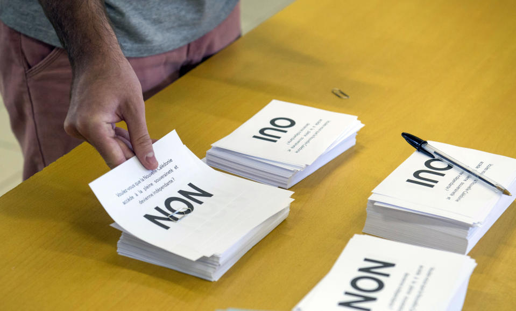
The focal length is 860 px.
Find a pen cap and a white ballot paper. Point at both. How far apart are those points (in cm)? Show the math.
Pen cap: pixel (416, 143), depth ≈ 79.6 cm
White ballot paper: pixel (188, 211), depth ≈ 73.4 cm
Offset across the image ≈ 21.4 cm
Depth offset = 79.6 - 73.4 = 6.2 cm
Total distance = √(offset across the image² + depth offset²) = √(21.4² + 6.2²) = 22.3 cm
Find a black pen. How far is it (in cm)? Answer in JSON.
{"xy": [450, 160], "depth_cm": 77.0}
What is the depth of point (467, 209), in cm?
70.7
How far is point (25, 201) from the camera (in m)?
0.79
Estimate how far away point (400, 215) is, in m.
0.72
